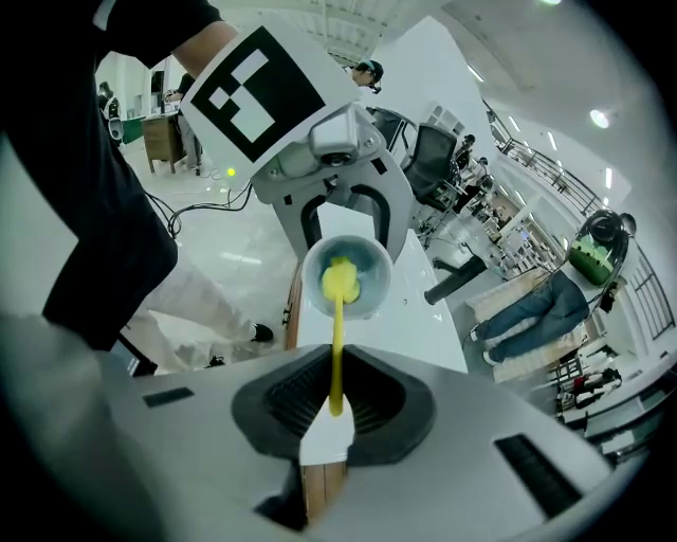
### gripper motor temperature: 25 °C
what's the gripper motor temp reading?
25 °C

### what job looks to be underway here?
It looks like a slim yellow tool is being put into or taken out of a round container.

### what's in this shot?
A fisheye view from a gripper with a slim yellow tool between its jaws, its yellow head at a round pale cup, in a bright workspace with several people around.

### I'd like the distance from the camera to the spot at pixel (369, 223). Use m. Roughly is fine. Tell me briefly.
The camera is 0.54 meters from the spot at pixel (369, 223).

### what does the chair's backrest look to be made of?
Dark mesh, by the look of it

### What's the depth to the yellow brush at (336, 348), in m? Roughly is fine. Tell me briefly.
Roughly 0.11 meters.

